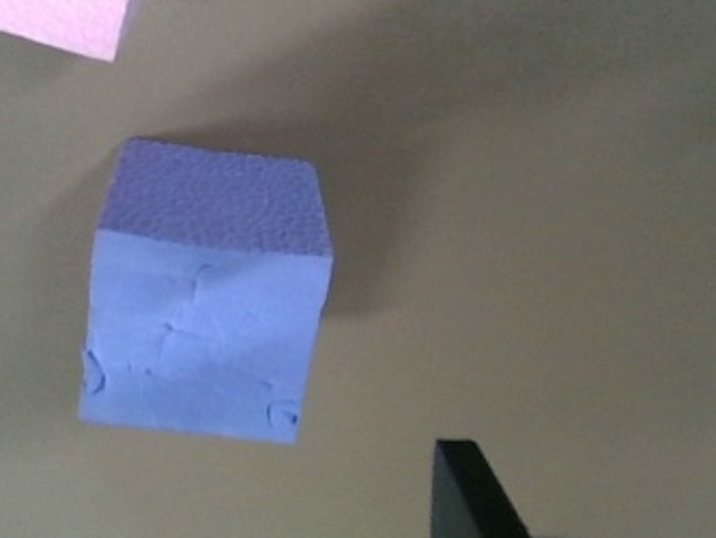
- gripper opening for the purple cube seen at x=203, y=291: 6.0 cm
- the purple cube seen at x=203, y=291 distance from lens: 21.2 cm
